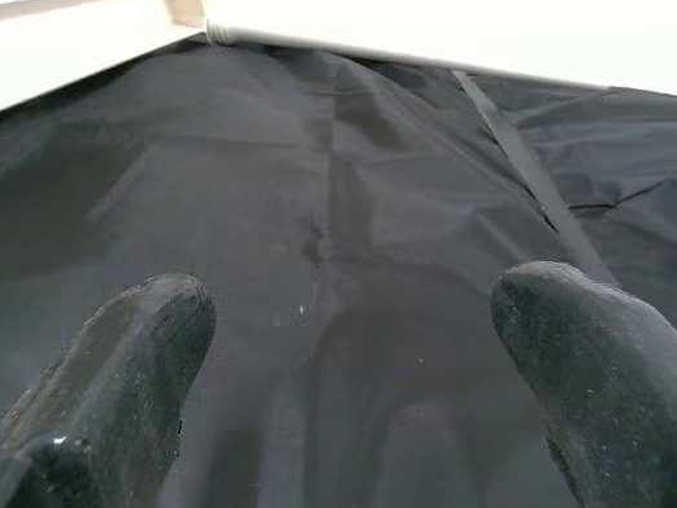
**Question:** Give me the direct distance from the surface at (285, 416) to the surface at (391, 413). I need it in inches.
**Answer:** About 1.2 inches

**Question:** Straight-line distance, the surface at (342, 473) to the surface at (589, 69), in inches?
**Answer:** About 19.4 inches

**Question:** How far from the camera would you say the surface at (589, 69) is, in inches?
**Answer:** About 20.0 inches

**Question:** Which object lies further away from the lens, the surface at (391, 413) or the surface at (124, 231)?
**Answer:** The surface at (124, 231)

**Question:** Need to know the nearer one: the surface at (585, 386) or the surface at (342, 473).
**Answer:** The surface at (585, 386)

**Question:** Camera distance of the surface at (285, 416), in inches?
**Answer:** About 6.2 inches

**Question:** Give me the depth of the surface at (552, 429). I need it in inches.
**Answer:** About 3.4 inches

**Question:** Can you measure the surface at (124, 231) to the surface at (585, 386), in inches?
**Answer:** About 7.2 inches

